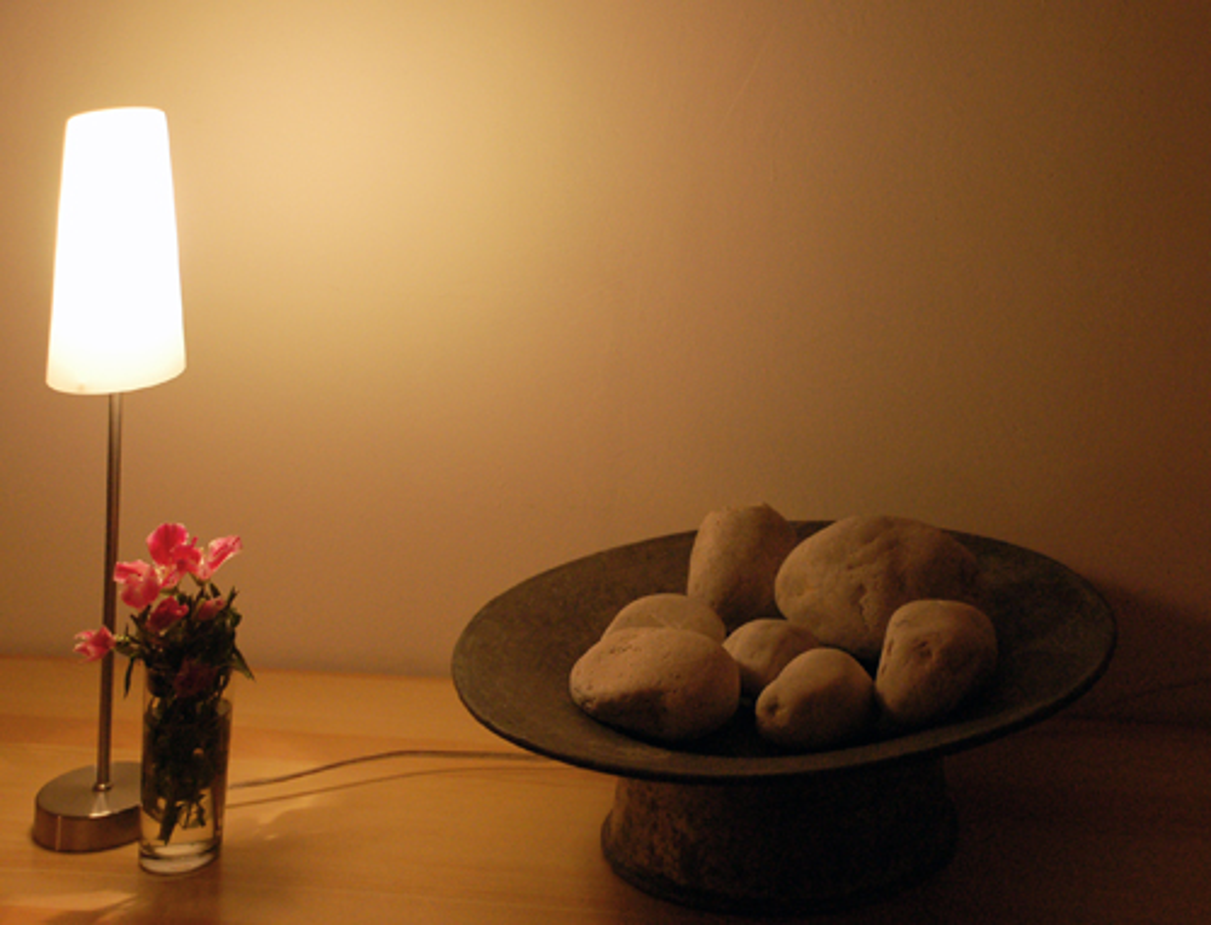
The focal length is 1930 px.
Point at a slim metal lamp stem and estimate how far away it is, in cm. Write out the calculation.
Location: (110, 577)
Edge pixels: (105, 785), (115, 393)
Size in the image = √((115 - 105)² + (785 - 393)²) = 392 px
Real size ≈ 26.6 cm
Depth = focal length · real size / size in the image = 1930 · 26.6 / 392 = 131.0 cm
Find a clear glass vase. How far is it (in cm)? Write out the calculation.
Location: (182, 778)
Edge pixels: (178, 872), (187, 698)
Size in the image = √((187 - 178)² + (872 - 698)²) = 174 px
Real size ≈ 11.2 cm
Depth = focal length · real size / size in the image = 1930 · 11.2 / 174 = 124.2 cm
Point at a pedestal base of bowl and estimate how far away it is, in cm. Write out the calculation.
Location: (783, 839)
Edge pixels: (604, 848), (955, 826)
Size in the image = √((955 - 604)² + (848 - 826)²) = 352 px
Real size ≈ 21.0 cm
Depth = focal length · real size / size in the image = 1930 · 21.0 / 352 = 115.1 cm
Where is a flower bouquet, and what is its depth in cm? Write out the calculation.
Location: (180, 691)
Edge pixels: (175, 524), (185, 868)
Size in the image = √((185 - 175)² + (868 - 524)²) = 344 px
Real size ≈ 22.0 cm
Depth = focal length · real size / size in the image = 1930 · 22.0 / 344 = 123.4 cm
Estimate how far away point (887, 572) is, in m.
1.23
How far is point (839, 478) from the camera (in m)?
1.45
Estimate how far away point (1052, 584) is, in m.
1.26
